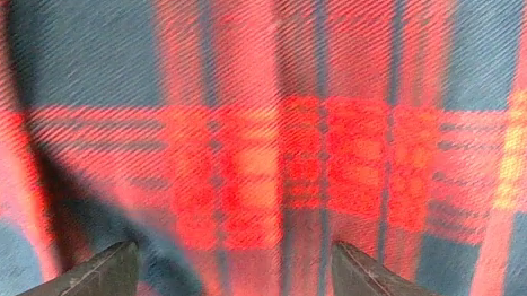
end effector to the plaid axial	16 millimetres.
